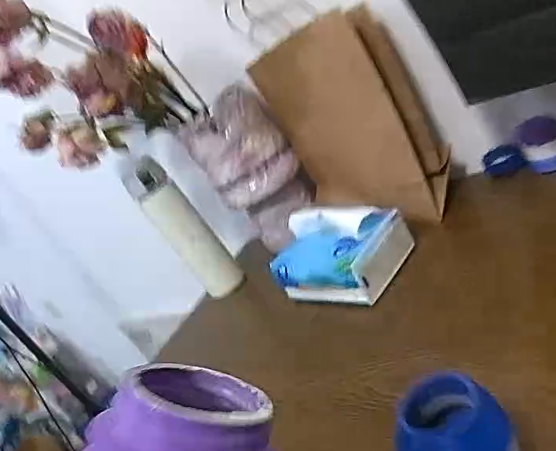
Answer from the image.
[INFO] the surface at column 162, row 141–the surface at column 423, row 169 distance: 48.8 cm
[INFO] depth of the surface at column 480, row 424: 18.8 cm
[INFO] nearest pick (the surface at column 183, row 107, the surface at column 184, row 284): The surface at column 183, row 107
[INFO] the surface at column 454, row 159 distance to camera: 61.1 cm
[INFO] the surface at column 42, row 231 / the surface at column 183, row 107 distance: 86.8 cm
